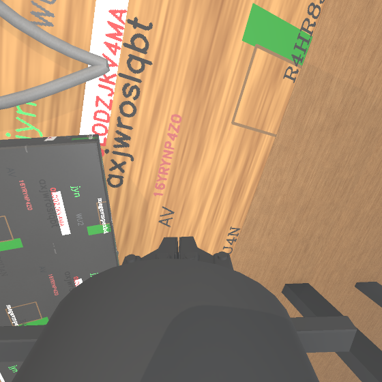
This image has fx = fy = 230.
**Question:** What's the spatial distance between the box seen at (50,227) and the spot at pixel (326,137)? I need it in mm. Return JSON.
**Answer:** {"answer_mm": 1516}

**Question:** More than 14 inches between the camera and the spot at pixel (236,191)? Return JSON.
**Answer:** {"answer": false}

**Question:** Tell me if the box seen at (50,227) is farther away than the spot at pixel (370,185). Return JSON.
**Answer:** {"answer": false}

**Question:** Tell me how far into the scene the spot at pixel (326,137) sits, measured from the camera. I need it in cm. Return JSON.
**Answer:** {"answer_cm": 134.1}

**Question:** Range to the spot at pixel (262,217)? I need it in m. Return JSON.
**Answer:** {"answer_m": 1.407}

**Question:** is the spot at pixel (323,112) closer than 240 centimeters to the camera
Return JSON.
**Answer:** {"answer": true}

